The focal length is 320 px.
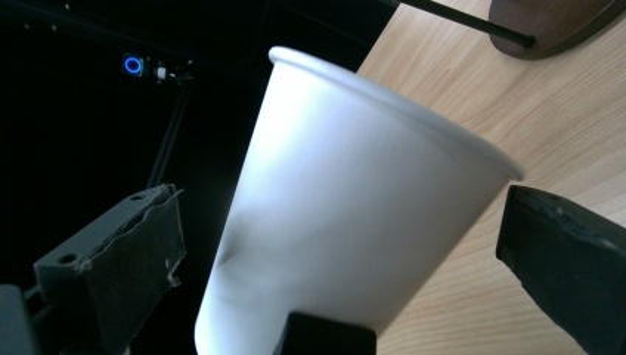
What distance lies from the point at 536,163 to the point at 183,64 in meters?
1.397

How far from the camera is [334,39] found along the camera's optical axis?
1328mm

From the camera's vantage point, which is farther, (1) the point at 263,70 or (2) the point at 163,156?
(1) the point at 263,70

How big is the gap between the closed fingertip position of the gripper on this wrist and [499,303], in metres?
0.162

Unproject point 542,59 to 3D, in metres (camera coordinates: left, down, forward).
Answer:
(-0.154, -0.078, 0.213)

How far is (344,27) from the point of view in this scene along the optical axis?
4.221ft

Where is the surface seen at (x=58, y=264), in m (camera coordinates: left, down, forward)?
(0.043, 0.015, 0.054)

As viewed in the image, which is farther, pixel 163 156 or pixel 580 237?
pixel 163 156

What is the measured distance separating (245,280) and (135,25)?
4.911ft

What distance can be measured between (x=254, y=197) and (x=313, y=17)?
1324 millimetres

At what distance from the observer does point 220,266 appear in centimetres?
9.3

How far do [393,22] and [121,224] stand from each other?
473mm

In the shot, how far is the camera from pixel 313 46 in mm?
1352

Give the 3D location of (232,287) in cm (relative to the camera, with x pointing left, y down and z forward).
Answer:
(2.2, 3.0, 8.8)

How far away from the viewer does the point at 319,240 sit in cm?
7.5

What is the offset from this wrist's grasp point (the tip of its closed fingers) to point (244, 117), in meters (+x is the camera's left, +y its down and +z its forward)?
(0.311, -0.271, 1.316)

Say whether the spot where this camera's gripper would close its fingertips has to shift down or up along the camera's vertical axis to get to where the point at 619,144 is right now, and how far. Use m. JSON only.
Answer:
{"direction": "up", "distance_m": 0.023}

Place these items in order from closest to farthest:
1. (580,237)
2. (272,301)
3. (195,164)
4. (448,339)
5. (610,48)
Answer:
(580,237), (272,301), (610,48), (448,339), (195,164)

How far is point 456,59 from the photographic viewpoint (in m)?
0.299

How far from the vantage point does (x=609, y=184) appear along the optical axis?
16.2cm

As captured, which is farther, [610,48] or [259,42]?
[259,42]

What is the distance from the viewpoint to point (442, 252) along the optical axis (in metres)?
0.080

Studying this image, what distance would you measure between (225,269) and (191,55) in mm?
1423

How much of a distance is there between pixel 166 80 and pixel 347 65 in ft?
2.582

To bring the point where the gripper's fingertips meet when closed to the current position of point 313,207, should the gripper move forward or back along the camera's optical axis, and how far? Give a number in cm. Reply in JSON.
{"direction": "back", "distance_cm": 3.9}

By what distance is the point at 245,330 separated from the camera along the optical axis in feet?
0.287

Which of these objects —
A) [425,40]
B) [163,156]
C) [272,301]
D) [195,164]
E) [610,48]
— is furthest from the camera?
[195,164]
